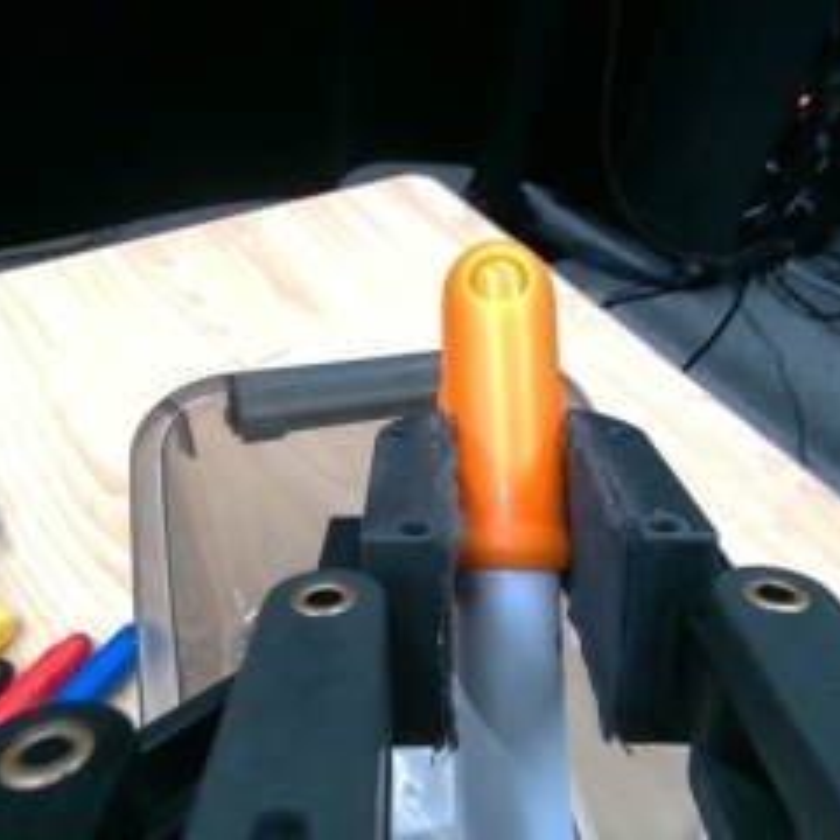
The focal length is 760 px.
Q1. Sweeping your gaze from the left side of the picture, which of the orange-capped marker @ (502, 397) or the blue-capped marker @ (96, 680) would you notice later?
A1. the orange-capped marker

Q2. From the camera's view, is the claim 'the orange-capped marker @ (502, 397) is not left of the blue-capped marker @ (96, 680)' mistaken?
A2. no

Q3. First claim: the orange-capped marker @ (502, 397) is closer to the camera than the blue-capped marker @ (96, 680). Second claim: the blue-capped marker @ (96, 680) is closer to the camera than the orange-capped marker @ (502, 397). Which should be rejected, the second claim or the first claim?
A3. the second claim

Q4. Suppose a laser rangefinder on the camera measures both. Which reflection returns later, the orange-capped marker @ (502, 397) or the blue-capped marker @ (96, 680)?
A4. the blue-capped marker

